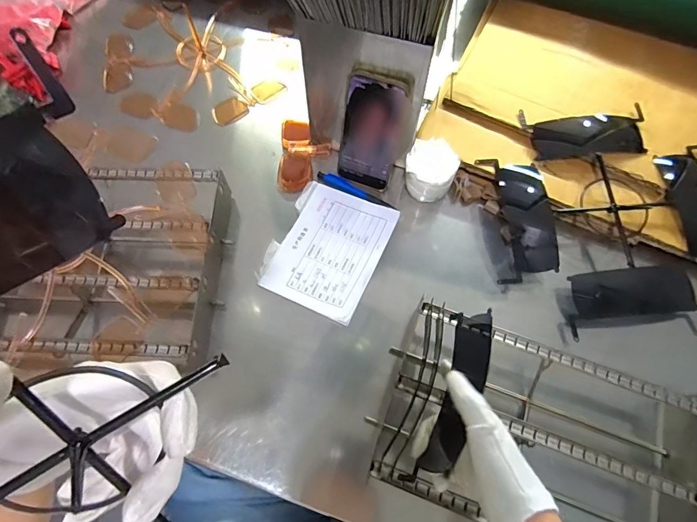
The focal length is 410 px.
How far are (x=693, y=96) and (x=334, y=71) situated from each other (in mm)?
533

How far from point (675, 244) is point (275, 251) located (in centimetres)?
52.2

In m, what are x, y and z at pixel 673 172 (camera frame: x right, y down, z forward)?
(0.534, -0.145, 0.691)

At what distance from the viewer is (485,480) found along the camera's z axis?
0.316m

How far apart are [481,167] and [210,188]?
1.180 feet

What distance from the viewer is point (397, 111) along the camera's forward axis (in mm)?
506

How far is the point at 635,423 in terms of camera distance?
0.497 metres

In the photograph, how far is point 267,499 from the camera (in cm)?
45.0

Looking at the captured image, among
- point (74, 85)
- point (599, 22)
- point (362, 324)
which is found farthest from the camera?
point (362, 324)

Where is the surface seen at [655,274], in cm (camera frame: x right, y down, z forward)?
(41.4, 1.9, 56.3)

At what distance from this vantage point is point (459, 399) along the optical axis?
341mm

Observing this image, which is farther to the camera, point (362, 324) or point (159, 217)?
point (362, 324)

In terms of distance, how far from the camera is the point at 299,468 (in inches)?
37.40

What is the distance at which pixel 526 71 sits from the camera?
64.0 cm

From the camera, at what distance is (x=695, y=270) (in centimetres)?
54.3

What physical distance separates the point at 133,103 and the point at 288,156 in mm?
277

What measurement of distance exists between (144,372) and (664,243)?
625mm

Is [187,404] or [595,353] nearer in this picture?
[187,404]

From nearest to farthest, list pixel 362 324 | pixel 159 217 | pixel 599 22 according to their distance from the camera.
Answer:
pixel 159 217, pixel 599 22, pixel 362 324

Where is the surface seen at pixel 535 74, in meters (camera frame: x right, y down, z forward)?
(0.282, -0.282, 0.637)

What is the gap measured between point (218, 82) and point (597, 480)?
2.881 ft

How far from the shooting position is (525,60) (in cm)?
64.8
